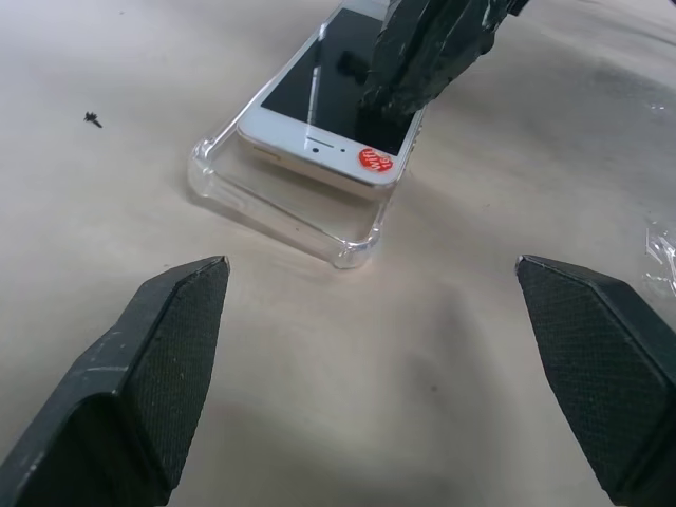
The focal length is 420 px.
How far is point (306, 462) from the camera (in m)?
0.089
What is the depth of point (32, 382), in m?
0.089
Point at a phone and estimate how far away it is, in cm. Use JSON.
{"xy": [306, 124], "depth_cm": 14.3}
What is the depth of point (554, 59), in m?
0.238
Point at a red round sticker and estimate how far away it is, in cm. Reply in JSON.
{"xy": [374, 161], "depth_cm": 13.7}
